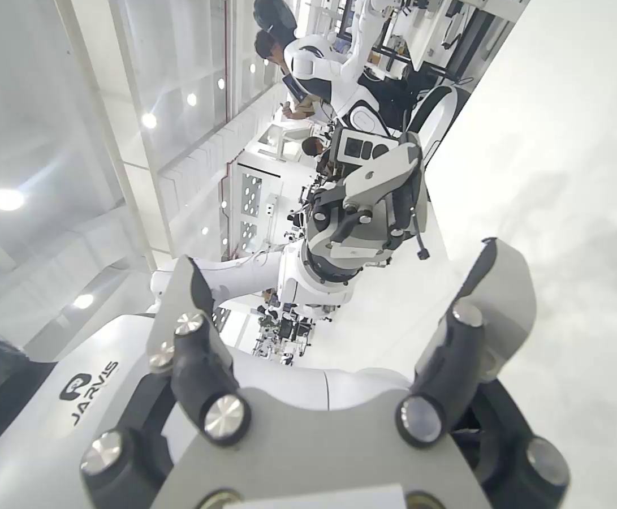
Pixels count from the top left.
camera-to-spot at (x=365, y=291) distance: 307.7 centimetres
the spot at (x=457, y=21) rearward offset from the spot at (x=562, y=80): 182.5 centimetres
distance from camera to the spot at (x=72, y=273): 379.9 centimetres
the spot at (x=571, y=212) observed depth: 19.8 centimetres
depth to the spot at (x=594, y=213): 18.0 centimetres
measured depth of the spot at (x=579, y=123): 20.7 centimetres
